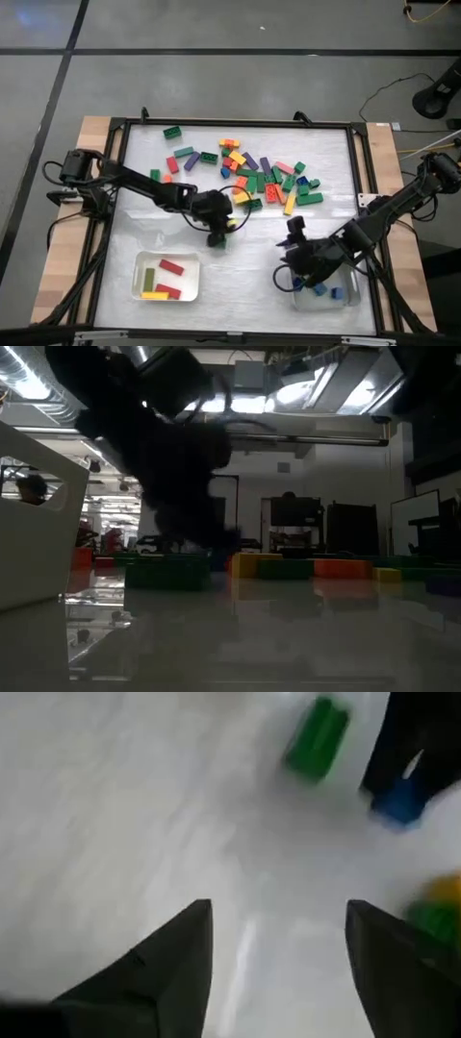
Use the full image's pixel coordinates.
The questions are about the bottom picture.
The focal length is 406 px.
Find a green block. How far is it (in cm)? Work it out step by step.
Position in the image: (317, 736)
Opposite edges: (303, 729), (339, 748)
Apparent size = √((339 - 303)² + (748 - 729)²) = 41 px
Physical size ≈ 3.0 cm
Distance from the camera = focal length · physical size / apparent size = 406 · 3.0 / 41 = 29.7 cm
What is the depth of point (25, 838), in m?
0.220
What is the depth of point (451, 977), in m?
0.065
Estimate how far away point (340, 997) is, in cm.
26.4
